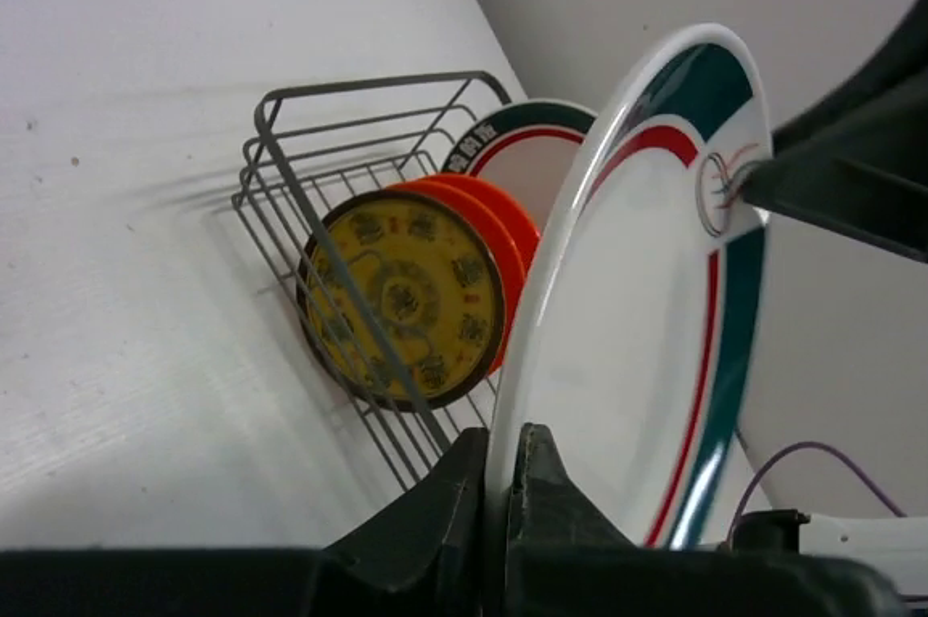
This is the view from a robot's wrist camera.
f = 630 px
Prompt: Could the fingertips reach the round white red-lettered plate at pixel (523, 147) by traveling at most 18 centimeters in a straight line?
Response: no

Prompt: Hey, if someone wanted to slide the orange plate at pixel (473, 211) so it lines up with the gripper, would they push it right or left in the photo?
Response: right

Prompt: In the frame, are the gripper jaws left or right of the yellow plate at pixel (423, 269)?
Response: right

